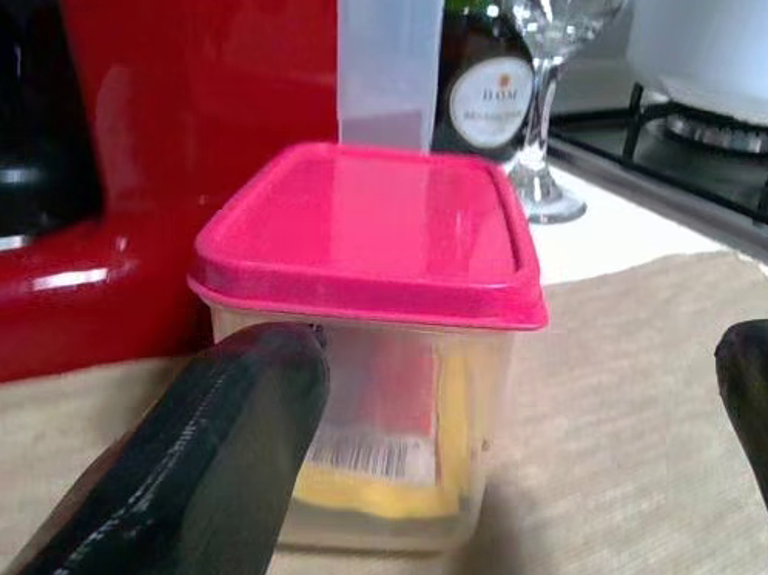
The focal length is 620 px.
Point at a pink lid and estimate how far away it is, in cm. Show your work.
Pixel: (312, 215)
Edge pixels: (209, 223), (532, 245)
Size in the image = sqrt((532 - 209)**2 + (245 - 223)**2) = 324 px
Actual size ~ 6.9 cm
Distance from the camera = focal length * actual size / size in the image = 620 * 6.9 / 324 = 13.2 cm
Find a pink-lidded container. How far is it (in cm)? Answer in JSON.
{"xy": [426, 272], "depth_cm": 12.1}
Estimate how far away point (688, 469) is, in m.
0.177
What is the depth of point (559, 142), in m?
0.438
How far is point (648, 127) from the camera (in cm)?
47.4
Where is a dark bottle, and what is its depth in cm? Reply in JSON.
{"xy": [485, 60], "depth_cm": 35.5}
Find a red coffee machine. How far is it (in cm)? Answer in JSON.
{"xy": [196, 17], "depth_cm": 15.5}
